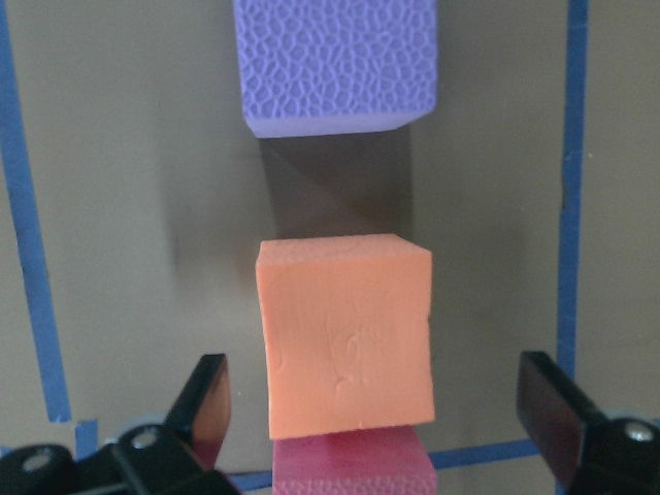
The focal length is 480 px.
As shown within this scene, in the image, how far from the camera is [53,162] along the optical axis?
197 millimetres

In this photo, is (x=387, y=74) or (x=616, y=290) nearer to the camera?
(x=387, y=74)

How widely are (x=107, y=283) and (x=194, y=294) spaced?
1.44 inches

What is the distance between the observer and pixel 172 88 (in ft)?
0.648

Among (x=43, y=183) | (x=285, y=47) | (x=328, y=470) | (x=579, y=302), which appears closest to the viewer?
(x=285, y=47)

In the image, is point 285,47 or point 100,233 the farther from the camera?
point 100,233

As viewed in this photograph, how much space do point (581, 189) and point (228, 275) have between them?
0.547 feet

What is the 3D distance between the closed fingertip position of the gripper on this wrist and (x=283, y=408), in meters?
0.034

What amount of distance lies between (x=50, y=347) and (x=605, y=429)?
211mm

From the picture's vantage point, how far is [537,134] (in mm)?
217

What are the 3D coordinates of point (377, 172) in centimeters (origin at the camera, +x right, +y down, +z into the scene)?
(1.7, -3.2, 21.2)

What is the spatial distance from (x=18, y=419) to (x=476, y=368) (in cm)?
21.1

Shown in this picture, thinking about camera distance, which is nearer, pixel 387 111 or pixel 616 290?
pixel 387 111

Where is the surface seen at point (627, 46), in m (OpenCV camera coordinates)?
(0.130, -0.089, 0.215)

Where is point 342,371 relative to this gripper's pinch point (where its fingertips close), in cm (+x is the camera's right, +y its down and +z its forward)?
(-1.0, 0.4, 0.2)

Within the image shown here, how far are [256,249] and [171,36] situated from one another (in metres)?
0.093

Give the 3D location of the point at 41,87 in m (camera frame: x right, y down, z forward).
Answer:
(-0.118, -0.063, 0.192)

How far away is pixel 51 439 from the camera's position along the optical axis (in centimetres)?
21.5

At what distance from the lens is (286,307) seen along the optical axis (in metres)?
0.156

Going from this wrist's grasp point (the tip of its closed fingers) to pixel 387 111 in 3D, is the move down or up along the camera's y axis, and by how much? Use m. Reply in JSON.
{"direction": "up", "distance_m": 0.079}

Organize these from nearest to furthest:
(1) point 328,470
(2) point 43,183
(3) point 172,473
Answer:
(3) point 172,473 < (1) point 328,470 < (2) point 43,183

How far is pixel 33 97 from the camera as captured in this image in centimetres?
19.2

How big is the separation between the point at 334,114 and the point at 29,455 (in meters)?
0.112

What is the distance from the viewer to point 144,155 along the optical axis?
0.658 ft

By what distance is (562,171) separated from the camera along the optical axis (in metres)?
0.222

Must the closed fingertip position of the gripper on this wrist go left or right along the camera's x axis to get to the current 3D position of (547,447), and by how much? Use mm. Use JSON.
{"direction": "right", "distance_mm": 42}

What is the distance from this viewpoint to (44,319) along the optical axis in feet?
0.677
